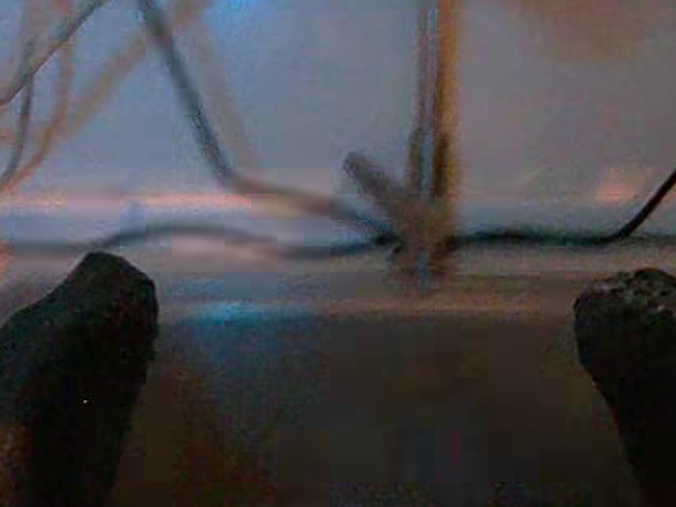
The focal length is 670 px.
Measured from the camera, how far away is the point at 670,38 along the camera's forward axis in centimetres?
44.7

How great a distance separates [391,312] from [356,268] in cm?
5.6

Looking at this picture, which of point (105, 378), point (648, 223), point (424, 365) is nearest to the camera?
point (105, 378)

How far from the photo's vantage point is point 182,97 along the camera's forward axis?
17.93 inches

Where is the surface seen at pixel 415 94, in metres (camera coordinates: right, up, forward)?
(0.053, 0.109, 0.450)

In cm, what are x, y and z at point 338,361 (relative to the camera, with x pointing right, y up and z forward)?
(0.0, -6.6, 41.0)

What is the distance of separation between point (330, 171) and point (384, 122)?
5.2cm

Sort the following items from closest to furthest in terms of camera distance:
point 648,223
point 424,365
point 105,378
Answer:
point 105,378
point 424,365
point 648,223

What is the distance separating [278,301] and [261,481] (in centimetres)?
11.6

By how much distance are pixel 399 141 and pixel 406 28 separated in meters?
0.08

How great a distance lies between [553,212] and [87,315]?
0.45 metres

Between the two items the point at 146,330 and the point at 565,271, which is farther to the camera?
the point at 565,271

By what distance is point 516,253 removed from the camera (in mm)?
472

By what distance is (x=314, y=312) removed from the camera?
40.4 centimetres

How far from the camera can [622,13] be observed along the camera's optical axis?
440mm

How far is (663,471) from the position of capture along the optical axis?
0.269 ft

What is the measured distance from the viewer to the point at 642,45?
449 mm

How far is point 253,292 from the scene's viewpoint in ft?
1.38

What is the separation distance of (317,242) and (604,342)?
0.38 metres

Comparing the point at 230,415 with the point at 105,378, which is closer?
the point at 105,378

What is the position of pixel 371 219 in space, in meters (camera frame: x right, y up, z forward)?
(0.023, 0.025, 0.468)

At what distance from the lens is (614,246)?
48.0cm
